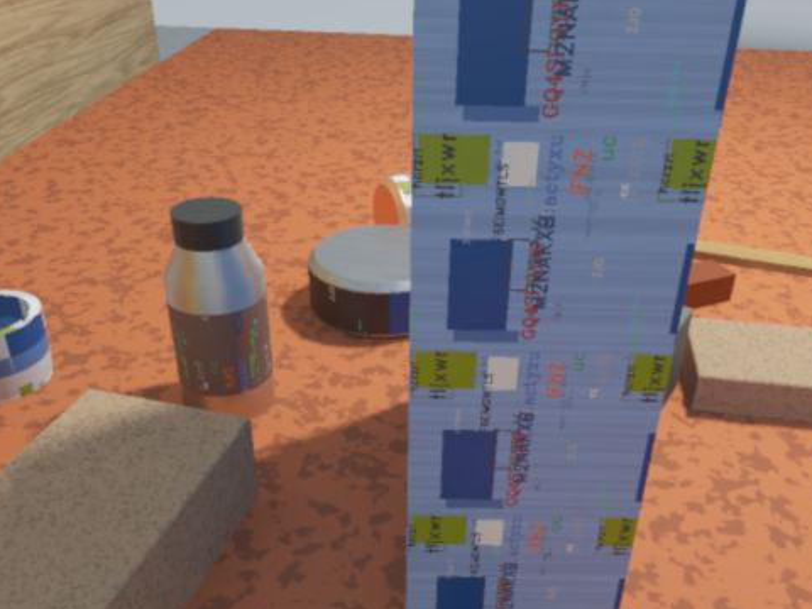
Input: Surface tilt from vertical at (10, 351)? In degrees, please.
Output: 1 degree
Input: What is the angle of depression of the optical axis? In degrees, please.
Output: 28 degrees
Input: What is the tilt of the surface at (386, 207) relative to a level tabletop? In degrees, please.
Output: 89 degrees
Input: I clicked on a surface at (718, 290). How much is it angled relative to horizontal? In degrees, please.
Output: 90 degrees
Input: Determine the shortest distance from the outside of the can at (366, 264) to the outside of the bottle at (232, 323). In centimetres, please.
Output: 5.4cm
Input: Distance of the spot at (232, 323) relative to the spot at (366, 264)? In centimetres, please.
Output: 11.1cm
